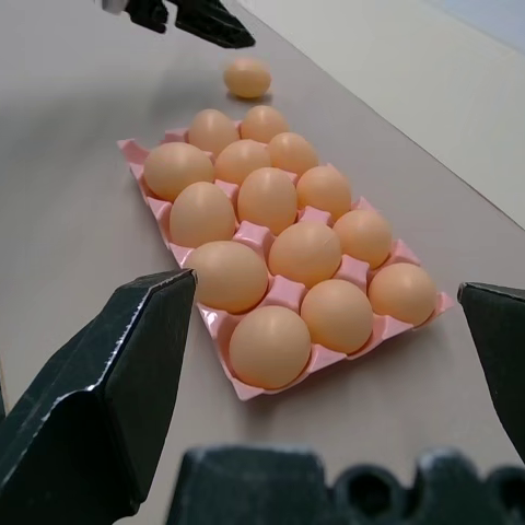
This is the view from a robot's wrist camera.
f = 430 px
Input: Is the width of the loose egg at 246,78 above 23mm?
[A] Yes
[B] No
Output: [A] Yes
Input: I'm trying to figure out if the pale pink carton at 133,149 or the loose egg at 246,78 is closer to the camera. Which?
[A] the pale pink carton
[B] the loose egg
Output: [A] the pale pink carton
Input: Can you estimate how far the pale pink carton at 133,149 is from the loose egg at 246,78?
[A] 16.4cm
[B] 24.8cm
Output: [A] 16.4cm
